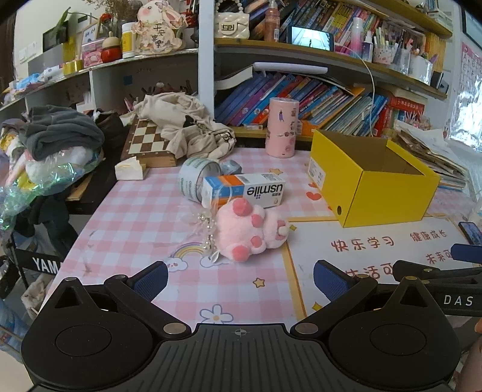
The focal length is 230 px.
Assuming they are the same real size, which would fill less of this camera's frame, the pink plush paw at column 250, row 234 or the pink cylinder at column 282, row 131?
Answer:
the pink cylinder
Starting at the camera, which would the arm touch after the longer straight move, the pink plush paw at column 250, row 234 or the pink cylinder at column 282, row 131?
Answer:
the pink cylinder
